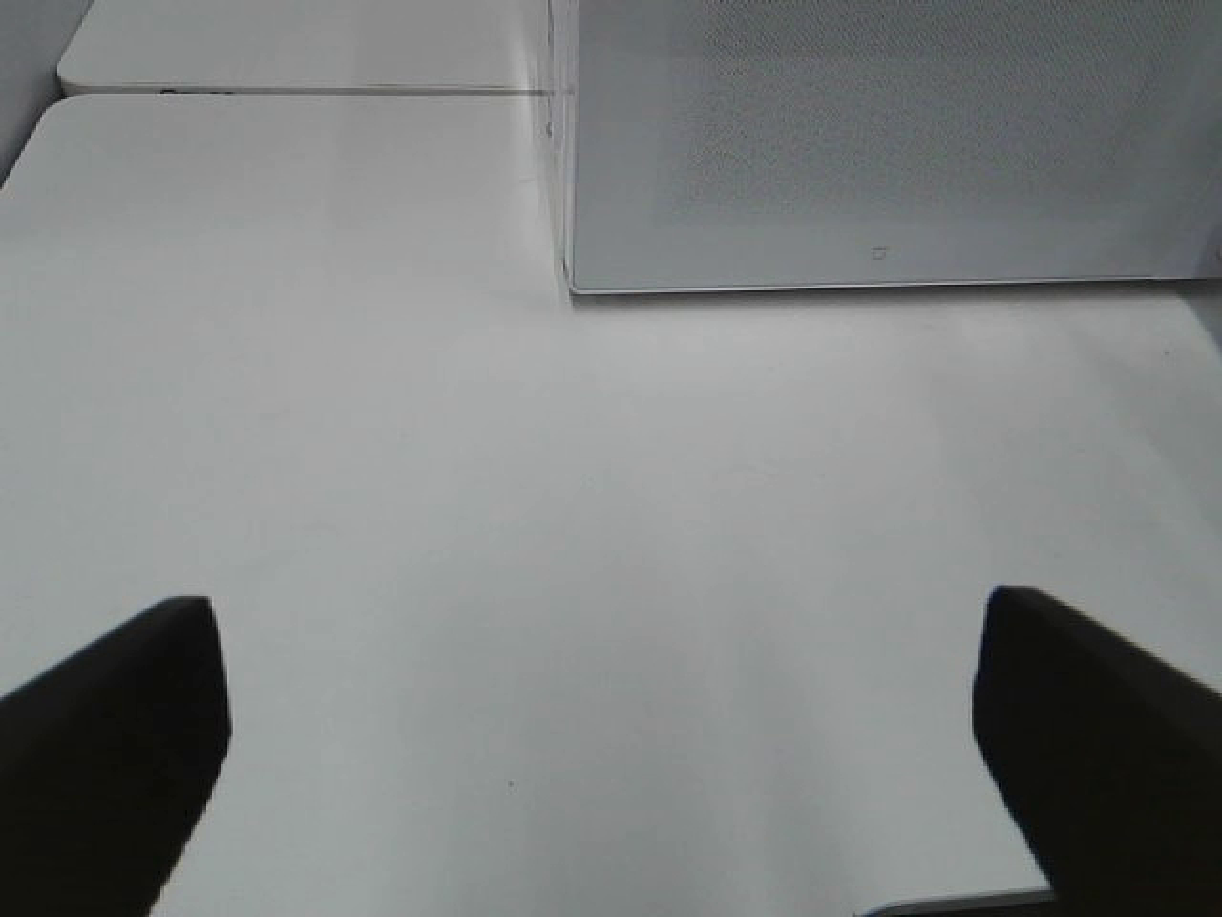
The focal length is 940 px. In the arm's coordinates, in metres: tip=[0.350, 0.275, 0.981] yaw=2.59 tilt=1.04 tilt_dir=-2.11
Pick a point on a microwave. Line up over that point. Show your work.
Microwave: pixel (749, 144)
Spot straight below the gripper: below the image
Gap right in the image ≈ 0.069 m
Gap up in the image ≈ 0.340 m
Image right, in the arm's axes = (cos(yaw), sin(yaw)) = (cos(2.59), sin(2.59)) = (-0.852, 0.524)
Image up, in the arm's axes = (-sin(yaw), cos(yaw)) = (-0.524, -0.852)
Move = gap right × image right + gap up × image up = 0.069 × (-0.852, 0.524) + 0.340 × (-0.524, -0.852) = (-0.237, -0.254) m
New position = tip + move = (0.350, 0.275) + (-0.237, -0.254) = (0.113, 0.021) m
Length of the move = √((-0.237)² + (-0.254)²) = 0.347 m
Lined up before moving (within 0.02 m)? 0.347 ≥ 0.02, so no
